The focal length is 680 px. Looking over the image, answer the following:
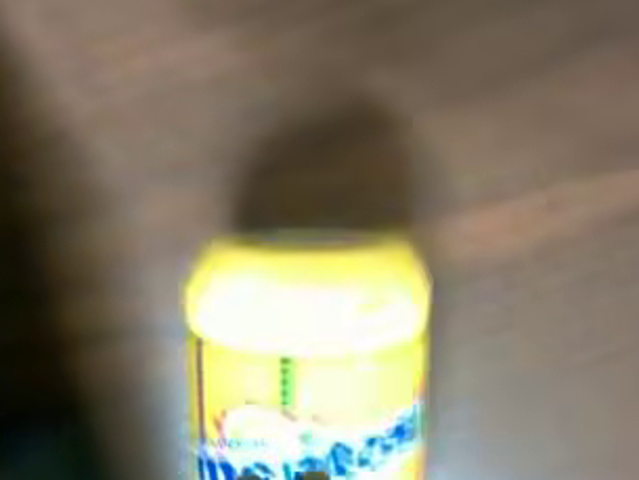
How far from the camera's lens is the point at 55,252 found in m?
0.201

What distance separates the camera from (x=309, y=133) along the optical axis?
0.638 feet

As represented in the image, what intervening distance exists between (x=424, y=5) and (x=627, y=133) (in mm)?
65

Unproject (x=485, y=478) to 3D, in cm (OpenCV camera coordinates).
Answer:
(4.9, 7.1, 20.2)

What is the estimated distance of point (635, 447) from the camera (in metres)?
0.199

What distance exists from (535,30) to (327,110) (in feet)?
0.193

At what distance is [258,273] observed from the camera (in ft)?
0.493

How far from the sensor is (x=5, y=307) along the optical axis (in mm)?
203

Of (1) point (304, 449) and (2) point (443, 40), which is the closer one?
(1) point (304, 449)

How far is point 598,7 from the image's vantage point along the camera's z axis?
18.8cm

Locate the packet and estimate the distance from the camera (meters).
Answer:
(306, 355), 0.146 meters

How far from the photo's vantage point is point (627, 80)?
0.622ft

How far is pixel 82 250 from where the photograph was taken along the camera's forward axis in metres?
0.201

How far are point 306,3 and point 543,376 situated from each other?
0.125 m

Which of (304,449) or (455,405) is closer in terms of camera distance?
(304,449)

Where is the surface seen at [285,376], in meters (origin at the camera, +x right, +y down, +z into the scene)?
(-0.007, 0.030, 0.147)

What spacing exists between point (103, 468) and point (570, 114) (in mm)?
172
